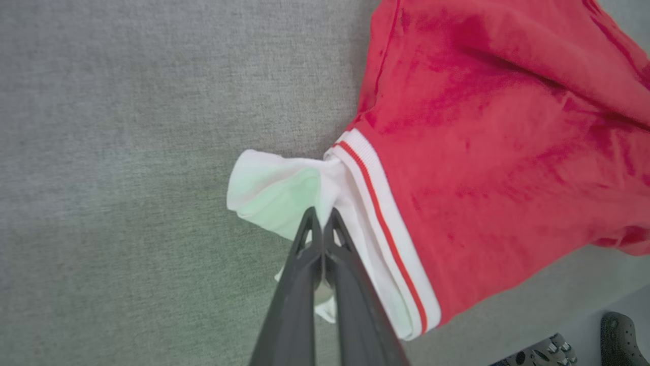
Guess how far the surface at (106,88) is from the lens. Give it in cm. about 11.5 cm
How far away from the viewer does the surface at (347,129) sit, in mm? about 135 mm
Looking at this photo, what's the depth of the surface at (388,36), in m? about 0.135 m
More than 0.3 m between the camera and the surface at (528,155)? no
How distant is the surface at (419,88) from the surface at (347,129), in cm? about 5.4 cm
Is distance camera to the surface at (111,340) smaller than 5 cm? no
